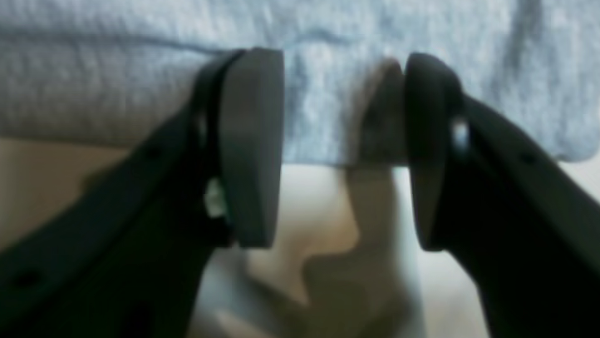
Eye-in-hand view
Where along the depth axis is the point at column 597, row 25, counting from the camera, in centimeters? Its depth is about 12.2cm.
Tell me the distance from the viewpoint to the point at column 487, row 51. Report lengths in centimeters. The depth is 12.0cm.
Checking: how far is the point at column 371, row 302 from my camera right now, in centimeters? It's 13.6cm away.
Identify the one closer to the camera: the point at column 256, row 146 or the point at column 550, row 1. the point at column 256, row 146
